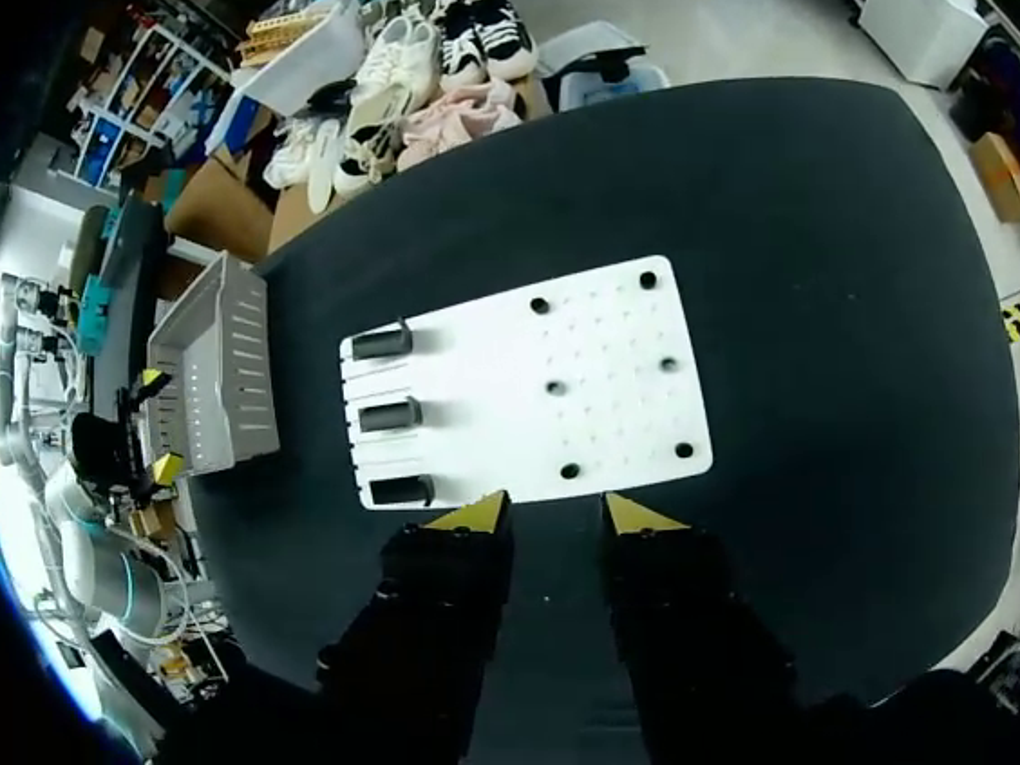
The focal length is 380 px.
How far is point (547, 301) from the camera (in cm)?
28.1
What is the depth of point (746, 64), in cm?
104.4
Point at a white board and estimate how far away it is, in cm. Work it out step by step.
Pixel: (505, 429)
Edges: (500, 294), (541, 500)
Apparent size = sqrt((541 - 500)^2 + (500 - 294)^2) = 210 px
Physical size: about 15.8 cm
Distance = focal length * physical size / apparent size = 380 * 15.8 / 210 = 28.6 cm
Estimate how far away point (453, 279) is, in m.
0.31
